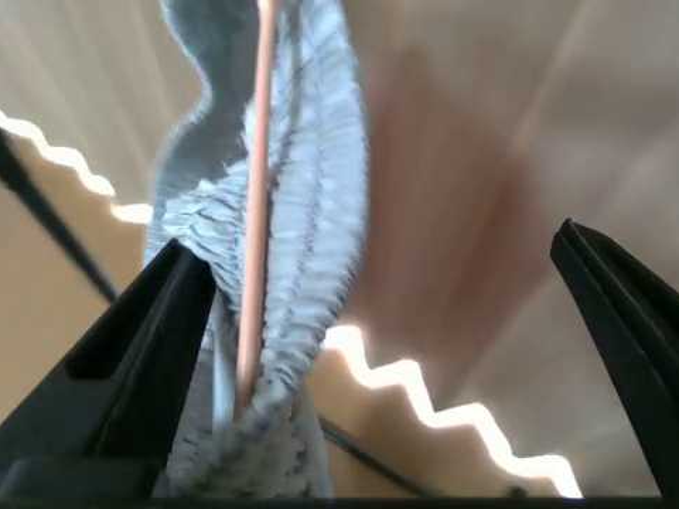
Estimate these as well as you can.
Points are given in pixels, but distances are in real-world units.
**Say how far the point at x=12, y=318 is from the point at x=464, y=431. A rough figure will do. Say it as you would aloud.**
one thousand twenty-three millimetres

**Checking: how far is the point at x=345, y=463 from my camera right now? A rough figure will do. Say it as you would aloud.**
nine hundred forty-six millimetres

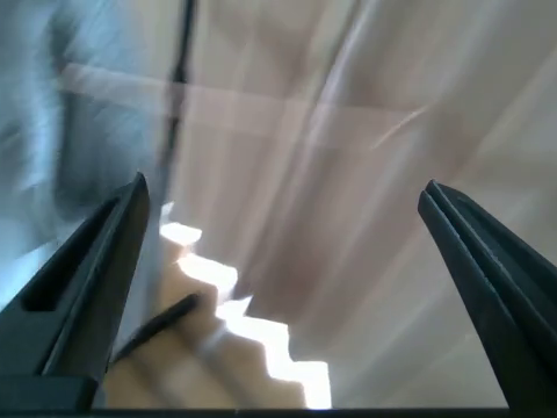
**Say how far the point at x=456, y=83 is from the point at x=496, y=157. A rough figure will do. Say it as you would aloud.**
one hundred thirteen millimetres

**Checking: how far is the point at x=298, y=153 from my camera right now? A rough figure will do. Say it as you would aloud.**
six hundred eighty-one millimetres

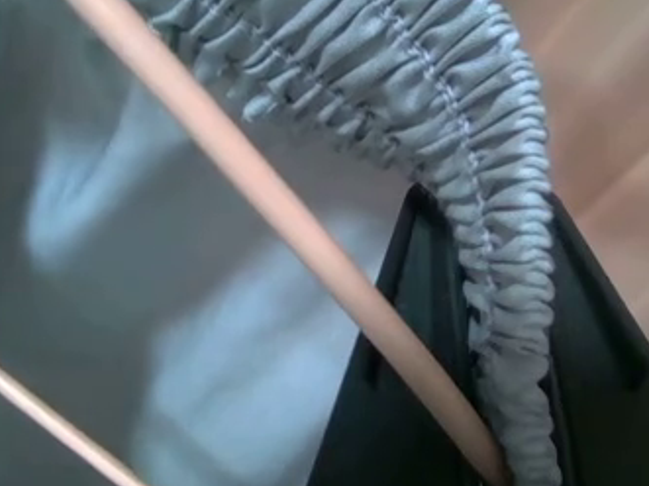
**Say how far the point at x=597, y=40 is from the point at x=571, y=191. A rough figure will do. Say it as you would aloud.**
one hundred thirty-five millimetres

**Checking: how far is the point at x=571, y=191 from my camera right now? A rough figure will do. Say it as you would aloud.**
five hundred forty millimetres

